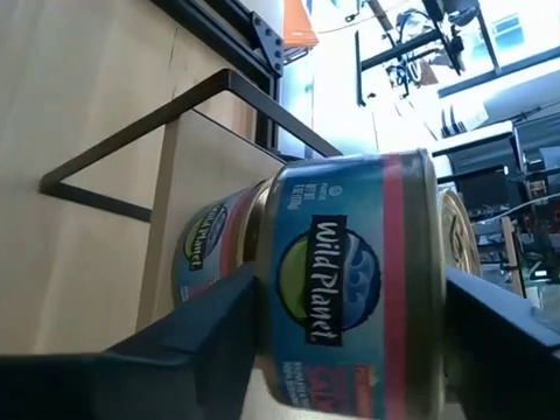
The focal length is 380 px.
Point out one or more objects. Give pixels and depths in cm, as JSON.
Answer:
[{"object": "blue-and-red tin", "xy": [358, 280], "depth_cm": 8.3}]

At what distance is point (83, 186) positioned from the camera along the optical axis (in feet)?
0.951

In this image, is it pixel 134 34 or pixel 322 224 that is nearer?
pixel 322 224

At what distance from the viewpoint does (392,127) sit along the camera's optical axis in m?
3.490

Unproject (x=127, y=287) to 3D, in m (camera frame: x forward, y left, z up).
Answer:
(0.300, 0.116, -0.060)

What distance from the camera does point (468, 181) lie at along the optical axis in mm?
3541

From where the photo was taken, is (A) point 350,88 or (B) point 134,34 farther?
(A) point 350,88

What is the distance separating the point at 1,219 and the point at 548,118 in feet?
15.306

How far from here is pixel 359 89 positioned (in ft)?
9.834

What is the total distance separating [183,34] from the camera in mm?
404

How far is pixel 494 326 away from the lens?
2.68 inches

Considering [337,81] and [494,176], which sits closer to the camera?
[337,81]

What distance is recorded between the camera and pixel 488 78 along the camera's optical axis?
13.098 ft

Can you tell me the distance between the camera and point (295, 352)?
0.287 feet

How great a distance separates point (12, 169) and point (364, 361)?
265 millimetres

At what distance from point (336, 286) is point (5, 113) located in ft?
0.894

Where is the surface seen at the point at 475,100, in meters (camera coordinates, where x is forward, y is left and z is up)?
(4.153, -2.250, 1.257)

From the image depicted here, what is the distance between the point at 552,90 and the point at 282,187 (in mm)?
4867
